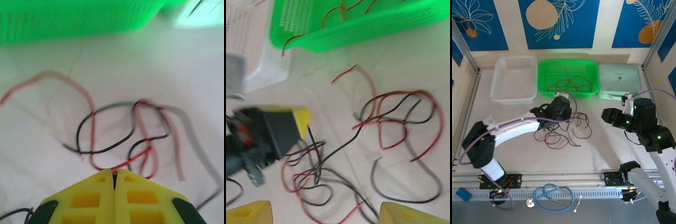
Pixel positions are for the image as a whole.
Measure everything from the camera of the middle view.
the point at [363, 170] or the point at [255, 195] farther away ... The point at [255, 195]
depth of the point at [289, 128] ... 27.1 centimeters
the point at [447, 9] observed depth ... 35.8 centimeters
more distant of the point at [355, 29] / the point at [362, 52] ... The point at [362, 52]
